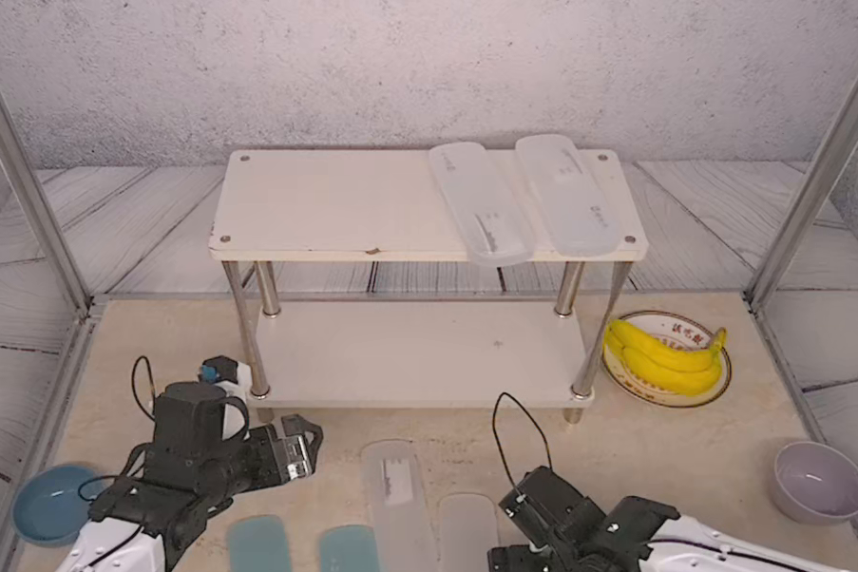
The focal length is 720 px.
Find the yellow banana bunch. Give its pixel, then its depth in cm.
(666, 367), 106.2 cm
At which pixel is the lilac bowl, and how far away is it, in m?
(803, 466), 0.949 m
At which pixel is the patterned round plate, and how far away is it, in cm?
(675, 331), 117.2 cm
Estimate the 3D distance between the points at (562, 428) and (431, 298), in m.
0.335
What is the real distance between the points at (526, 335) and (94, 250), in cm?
72.4
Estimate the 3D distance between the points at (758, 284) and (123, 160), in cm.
106.2
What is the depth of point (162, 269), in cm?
124.2
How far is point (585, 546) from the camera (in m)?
0.619
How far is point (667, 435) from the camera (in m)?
1.060
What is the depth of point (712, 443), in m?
1.044
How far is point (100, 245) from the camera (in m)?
1.195
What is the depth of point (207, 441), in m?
0.658
